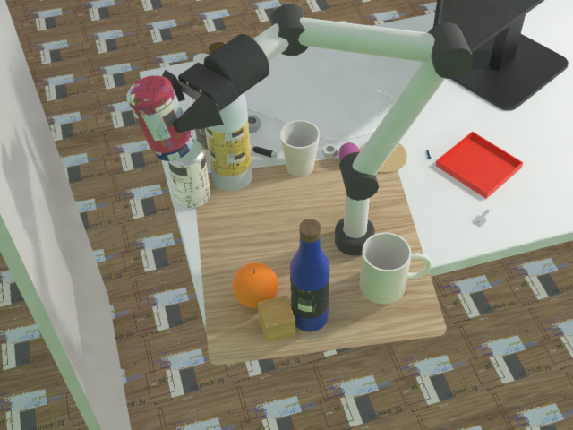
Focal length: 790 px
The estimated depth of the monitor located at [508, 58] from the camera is 1.66m.
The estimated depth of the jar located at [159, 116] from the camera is 1.06m.
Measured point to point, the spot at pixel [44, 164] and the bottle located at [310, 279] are 0.63m apart.
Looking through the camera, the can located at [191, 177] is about 1.38m away.
